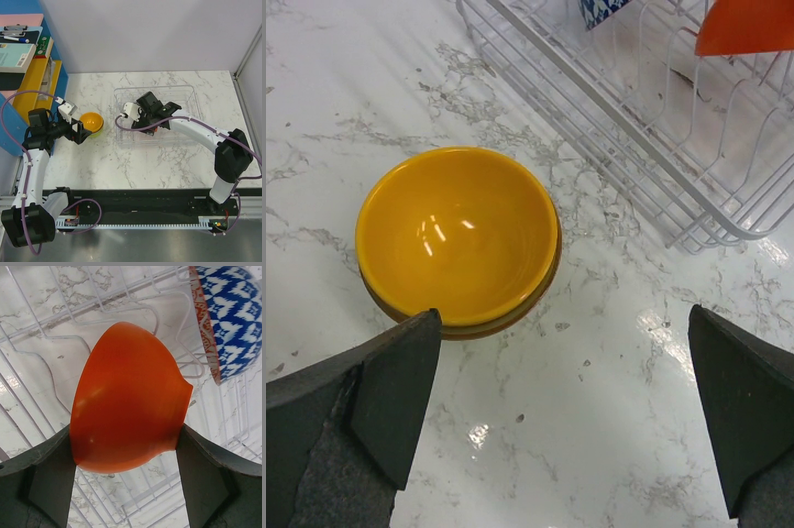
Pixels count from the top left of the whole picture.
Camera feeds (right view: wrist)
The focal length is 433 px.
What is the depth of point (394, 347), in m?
0.110
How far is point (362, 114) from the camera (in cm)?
36.4
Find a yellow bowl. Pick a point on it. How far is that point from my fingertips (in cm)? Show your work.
Where the fingertips would meet: pixel (563, 319), depth: about 14.9 cm
Yellow bowl: pixel (457, 235), depth: about 27.5 cm
Forward = object depth - fingertip depth = 27.5 - 14.9 = 12.6 cm
Right of the fingertips: about -6.9 cm
Down from the fingertips: about -3.7 cm
Distance = sqrt(forward^2 + right^2 + down^2) = sqrt(12.6^2 + (-6.9)^2 + (-3.7)^2) = 14.8 cm
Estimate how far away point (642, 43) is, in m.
0.409
